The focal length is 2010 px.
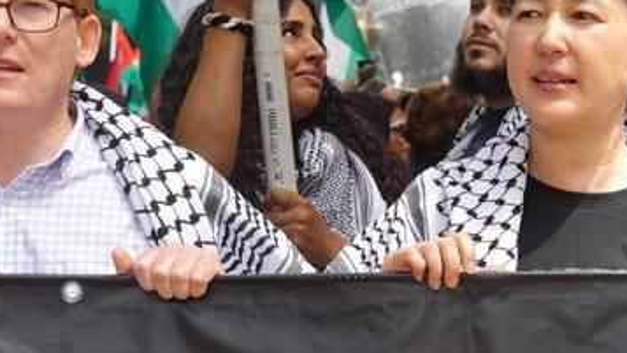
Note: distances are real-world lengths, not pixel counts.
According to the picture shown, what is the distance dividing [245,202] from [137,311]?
0.50 metres

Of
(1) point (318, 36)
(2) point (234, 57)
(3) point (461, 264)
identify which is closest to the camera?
(3) point (461, 264)

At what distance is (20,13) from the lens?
11.6ft

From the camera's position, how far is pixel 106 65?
9436 mm

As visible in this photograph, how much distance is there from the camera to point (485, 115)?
5.09m

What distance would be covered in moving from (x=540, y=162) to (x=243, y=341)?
0.72m

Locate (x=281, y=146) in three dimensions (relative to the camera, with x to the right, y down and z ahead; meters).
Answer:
(-0.07, -0.07, 4.65)

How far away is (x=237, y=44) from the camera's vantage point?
15.2ft

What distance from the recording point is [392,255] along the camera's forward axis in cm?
329

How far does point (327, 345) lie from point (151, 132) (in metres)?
0.62

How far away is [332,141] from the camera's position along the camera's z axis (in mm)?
5304

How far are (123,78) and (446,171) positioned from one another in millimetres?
8631

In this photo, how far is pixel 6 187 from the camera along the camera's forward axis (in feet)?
11.8

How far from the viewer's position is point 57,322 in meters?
3.30

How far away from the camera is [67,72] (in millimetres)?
3593

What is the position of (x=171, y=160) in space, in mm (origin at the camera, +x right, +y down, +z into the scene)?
(-256, -28, 3619)

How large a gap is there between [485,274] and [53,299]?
2.32 ft

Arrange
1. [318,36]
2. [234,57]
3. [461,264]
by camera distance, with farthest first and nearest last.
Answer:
[318,36], [234,57], [461,264]

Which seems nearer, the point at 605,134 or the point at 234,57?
the point at 605,134

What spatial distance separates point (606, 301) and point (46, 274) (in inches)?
36.1

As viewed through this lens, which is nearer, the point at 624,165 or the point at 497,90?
the point at 624,165

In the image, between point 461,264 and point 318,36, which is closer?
point 461,264

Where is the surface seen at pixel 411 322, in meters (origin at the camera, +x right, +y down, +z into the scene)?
(0.16, 0.24, 3.28)
